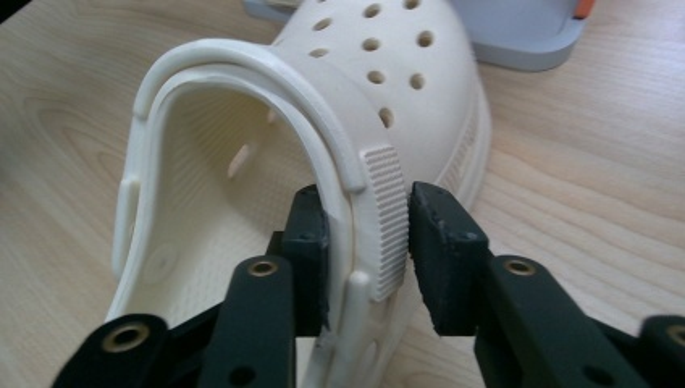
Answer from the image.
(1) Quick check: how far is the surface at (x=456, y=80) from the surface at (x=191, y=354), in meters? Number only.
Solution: 0.126
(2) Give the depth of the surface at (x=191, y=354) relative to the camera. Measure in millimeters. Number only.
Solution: 63
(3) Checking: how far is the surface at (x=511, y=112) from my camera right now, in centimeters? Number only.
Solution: 18.4
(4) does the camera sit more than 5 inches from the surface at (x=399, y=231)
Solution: No.
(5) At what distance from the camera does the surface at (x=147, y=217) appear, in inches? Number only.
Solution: 4.9
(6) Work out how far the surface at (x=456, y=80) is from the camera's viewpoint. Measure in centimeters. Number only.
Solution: 13.6
